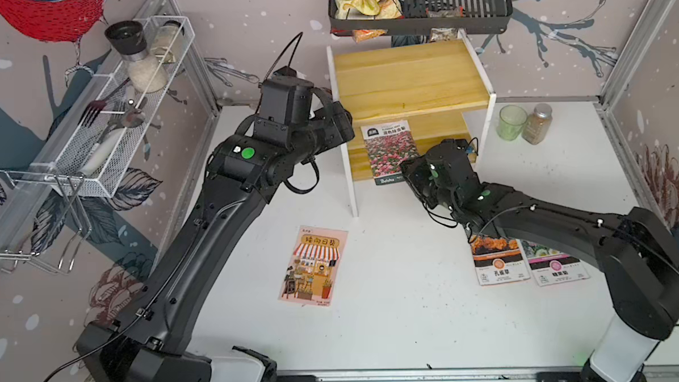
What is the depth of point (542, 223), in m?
0.567
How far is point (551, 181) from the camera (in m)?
1.062
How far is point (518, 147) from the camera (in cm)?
113.0
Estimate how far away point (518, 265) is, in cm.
91.0
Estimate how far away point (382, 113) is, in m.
0.754
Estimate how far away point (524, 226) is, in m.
0.593
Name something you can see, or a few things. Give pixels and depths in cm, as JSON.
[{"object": "orange marigold seed bag", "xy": [497, 260], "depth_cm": 92.1}, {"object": "pink flower field seed bag", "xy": [386, 145], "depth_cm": 92.3}, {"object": "purple flower seed bag", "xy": [549, 266], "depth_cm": 90.8}, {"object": "brown spice jar", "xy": [537, 125], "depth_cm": 107.3}, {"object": "white wooden two-tier shelf", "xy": [443, 90], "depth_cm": 79.2}, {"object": "green glass cup", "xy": [512, 118], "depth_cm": 113.9}]
